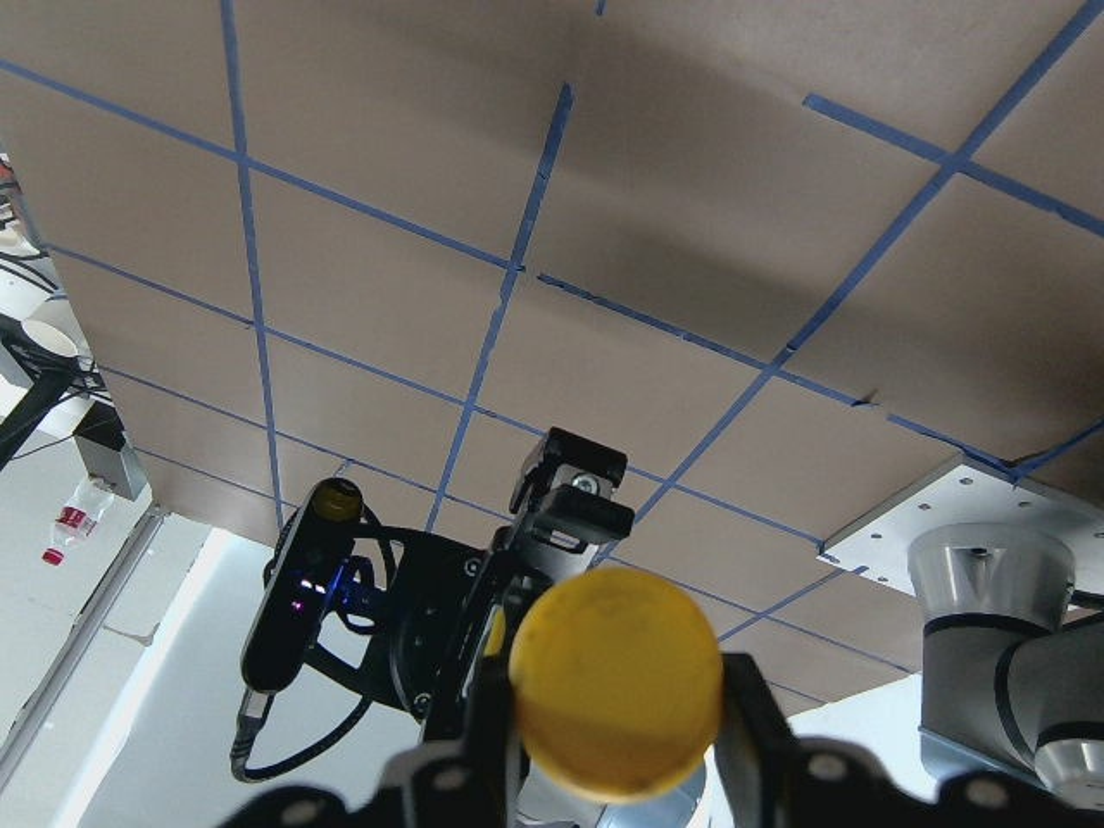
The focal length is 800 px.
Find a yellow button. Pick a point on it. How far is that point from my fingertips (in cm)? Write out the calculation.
Where the fingertips would meet: at (614, 702), depth ≈ 16.0 cm
Yellow button: at (614, 656), depth ≈ 14.1 cm
Forward = object depth − fingertip depth = 14.1 − 16.0 = -1.9 cm
Right of the fingertips ≈ -0.1 cm
Down from the fingertips ≈ -1.5 cm
Distance = √(forward² + right² + down²) = √((-1.9)² + (-0.1)² + (-1.5)²) = 2.4 cm
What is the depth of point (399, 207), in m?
0.659
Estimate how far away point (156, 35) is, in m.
0.578
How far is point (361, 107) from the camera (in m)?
0.585
